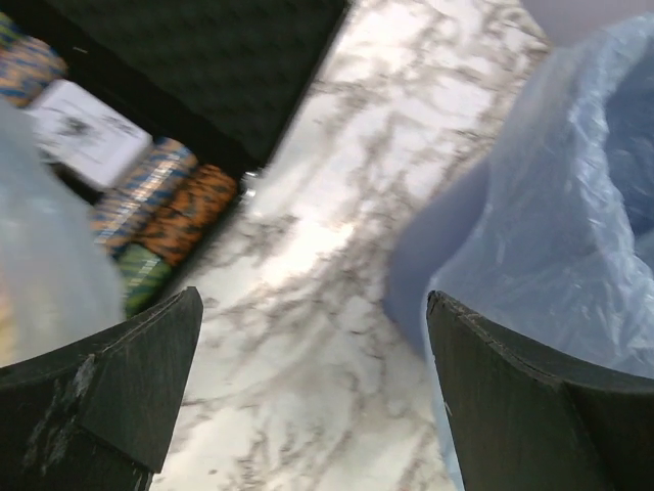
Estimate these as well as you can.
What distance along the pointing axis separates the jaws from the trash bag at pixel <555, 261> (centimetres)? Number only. 3.7
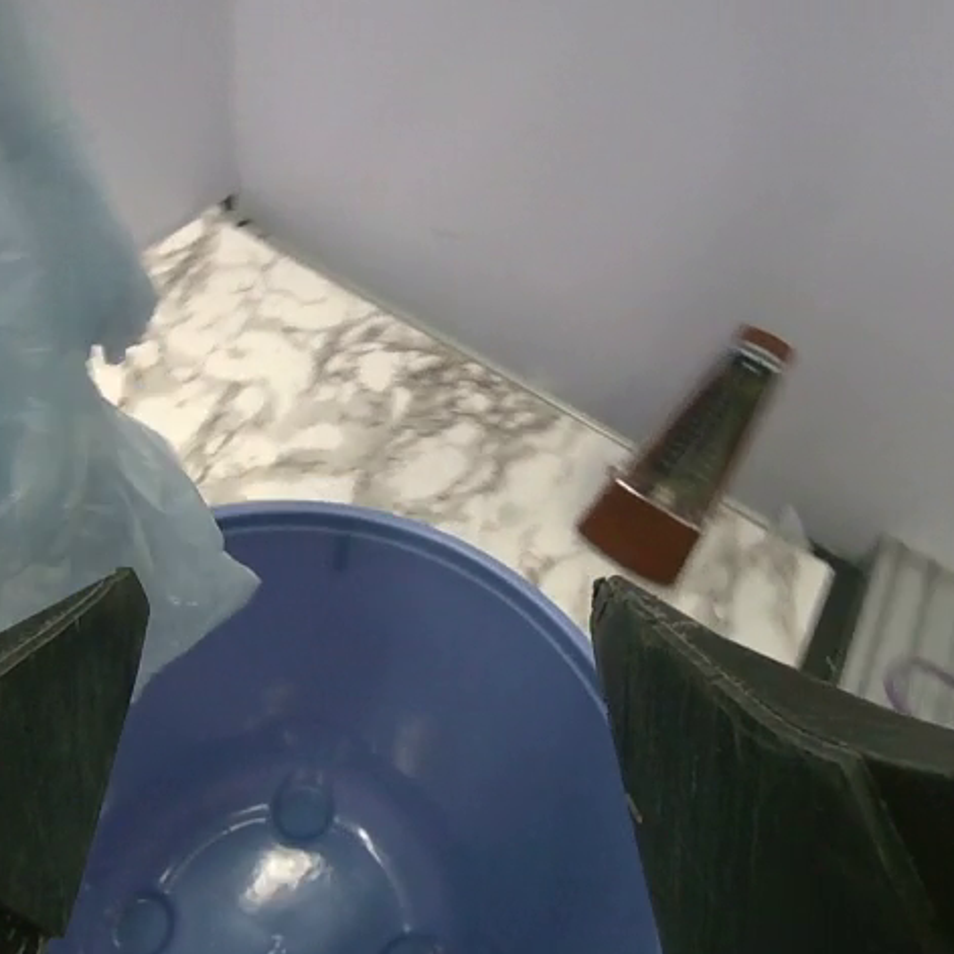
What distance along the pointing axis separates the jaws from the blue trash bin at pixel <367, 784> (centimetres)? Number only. 9.5
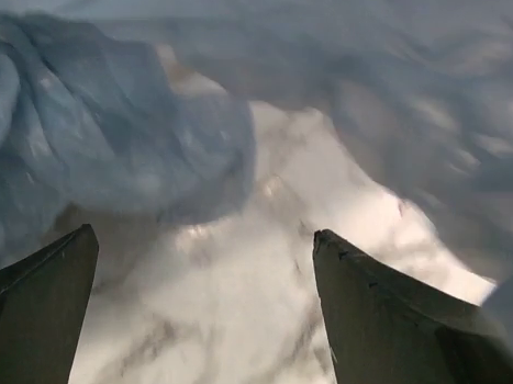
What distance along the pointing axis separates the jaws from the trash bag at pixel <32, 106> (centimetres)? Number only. 4.6
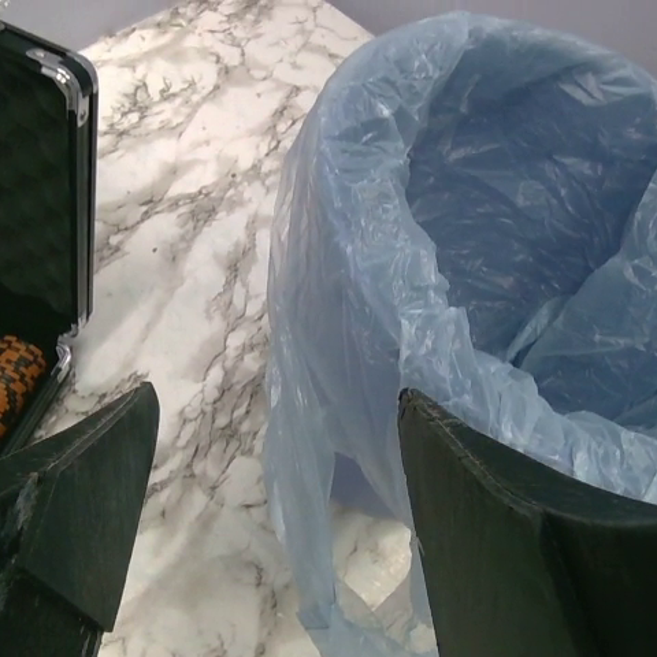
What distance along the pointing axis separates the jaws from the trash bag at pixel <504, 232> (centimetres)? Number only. 20.9
